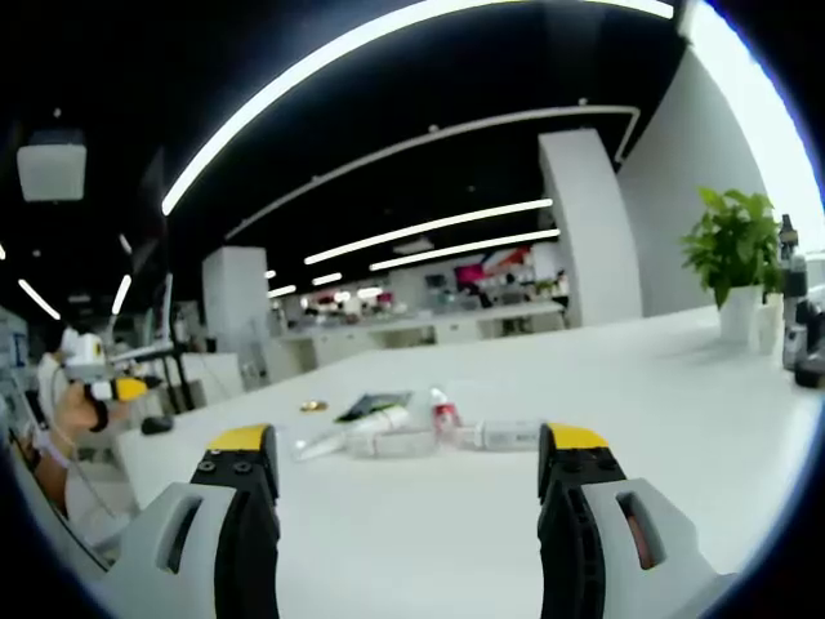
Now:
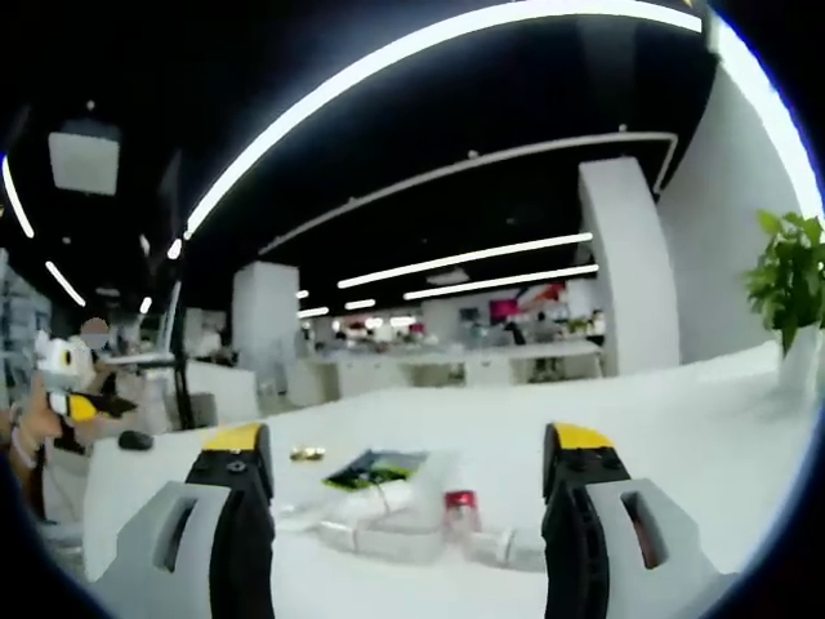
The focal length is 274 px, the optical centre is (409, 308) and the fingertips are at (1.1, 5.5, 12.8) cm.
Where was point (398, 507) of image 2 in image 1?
[399, 424]
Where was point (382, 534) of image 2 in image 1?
[394, 437]
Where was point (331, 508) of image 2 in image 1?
[349, 431]
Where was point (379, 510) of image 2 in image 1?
[385, 427]
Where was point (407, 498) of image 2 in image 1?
[405, 417]
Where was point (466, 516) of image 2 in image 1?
[449, 419]
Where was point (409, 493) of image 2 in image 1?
[406, 414]
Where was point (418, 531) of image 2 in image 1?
[419, 431]
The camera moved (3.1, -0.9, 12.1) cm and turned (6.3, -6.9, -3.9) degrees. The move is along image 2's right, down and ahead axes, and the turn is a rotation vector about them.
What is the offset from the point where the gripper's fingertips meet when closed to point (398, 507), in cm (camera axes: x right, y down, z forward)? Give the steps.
Same point in image 1: (399, 424)
Lens distortion: too large to triangulate
Depth ≈ 26.1 cm
Right of the camera ≈ -1.2 cm
Down from the camera ≈ 23.4 cm
From the fingertips = (right, down, depth) - fingertips = (-1.2, 23.4, 26.1) - (1.1, 5.5, 12.8) = (-2.3, 17.9, 13.3) cm
Would the fingertips close on that exact spot? no
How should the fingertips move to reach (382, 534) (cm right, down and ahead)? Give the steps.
Same point in image 1: (394, 437)
Lens distortion: too large to triangulate
Depth ≈ 19.2 cm
Right of the camera ≈ -2.5 cm
Down from the camera ≈ 21.3 cm
From the fingertips = (right, down, depth) - fingertips = (-2.5, 21.3, 19.2) - (1.1, 5.5, 12.8) = (-3.6, 15.8, 6.4) cm
Would the fingertips close on that exact spot? no
